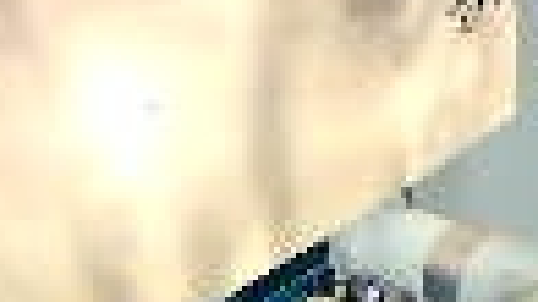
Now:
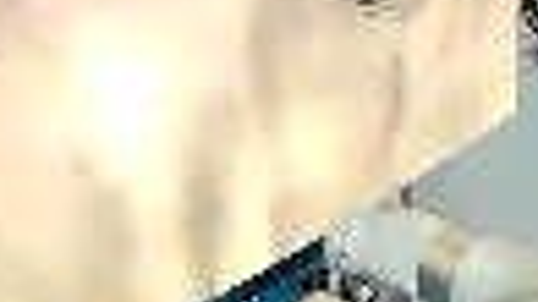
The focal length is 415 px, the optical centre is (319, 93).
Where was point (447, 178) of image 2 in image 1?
[448, 178]
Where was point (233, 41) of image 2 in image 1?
[234, 43]
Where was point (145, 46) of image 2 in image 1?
[147, 49]
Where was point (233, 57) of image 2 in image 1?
[235, 60]
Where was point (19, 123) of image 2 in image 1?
[20, 126]
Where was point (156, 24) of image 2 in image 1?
[157, 27]
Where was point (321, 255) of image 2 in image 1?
[324, 257]
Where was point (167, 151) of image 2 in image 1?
[169, 154]
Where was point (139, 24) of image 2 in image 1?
[141, 27]
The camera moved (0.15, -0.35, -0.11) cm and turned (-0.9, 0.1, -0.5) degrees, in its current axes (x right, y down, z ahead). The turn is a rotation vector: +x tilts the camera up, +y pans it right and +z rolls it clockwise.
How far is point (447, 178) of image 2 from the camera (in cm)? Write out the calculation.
In image 1: (448, 178)
Lens distortion: small
Without the rotation = (448, 178) rotated by (0.9, -0.1, 0.5) degrees = (446, 172)
Disparity in y = 172 - 178 = -6 px, too small to triangulate
Depth by eye ≈ 143.4 cm
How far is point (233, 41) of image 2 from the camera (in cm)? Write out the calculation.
In image 1: (234, 43)
Lens distortion: small
Without the rotation = (234, 43) rotated by (0.9, -0.1, 0.5) degrees = (234, 36)
Disparity in y = 36 - 41 = -5 px, too small to triangulate
Depth by eye ≈ 32.2 cm
